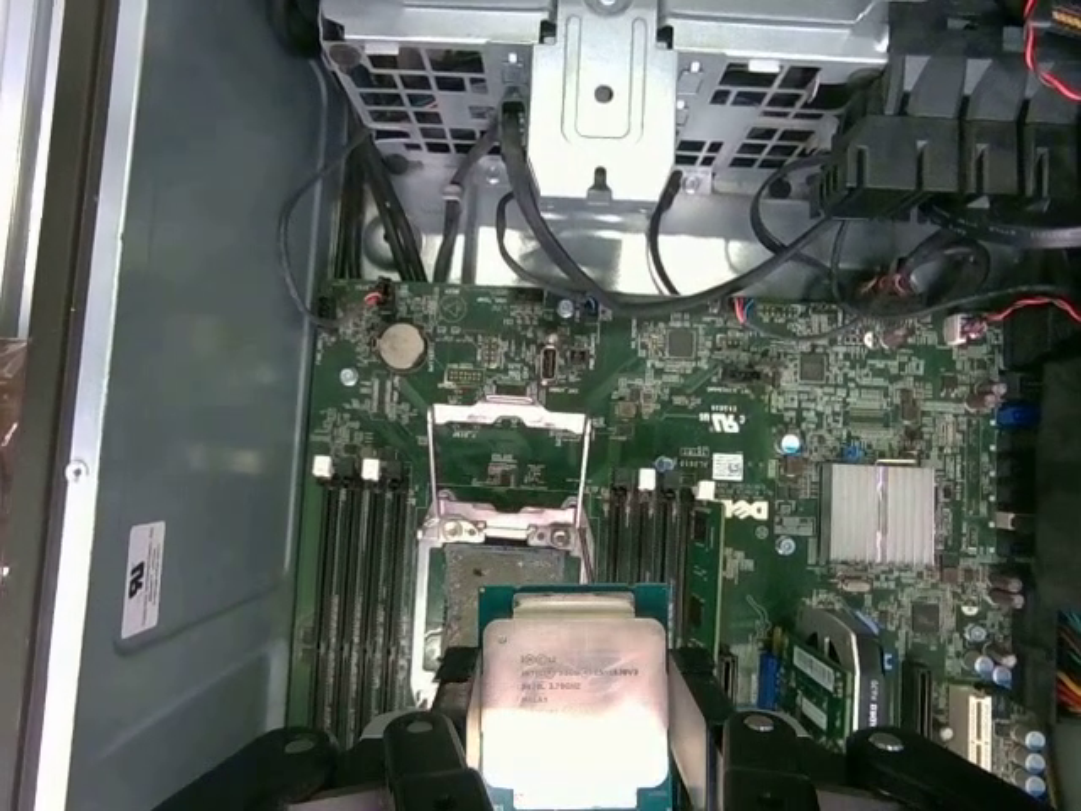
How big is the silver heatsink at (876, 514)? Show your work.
Actual size ≈ 4.6 cm
Opposite edges: (826, 514), (934, 516)
Size in the image = √((934 - 826)² + (516 - 514)²) = 108 px
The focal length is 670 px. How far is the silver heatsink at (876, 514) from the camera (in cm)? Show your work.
Depth = focal length · actual size / size in the image = 670 · 4.6 / 108 = 28.5 cm
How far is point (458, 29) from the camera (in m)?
0.23
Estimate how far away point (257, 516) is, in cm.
25.5
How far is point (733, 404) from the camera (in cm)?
29.4
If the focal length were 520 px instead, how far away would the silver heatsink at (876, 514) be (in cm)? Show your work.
Depth = focal length · actual size / size in the image = 520 · 4.6 / 108 = 22.1 cm
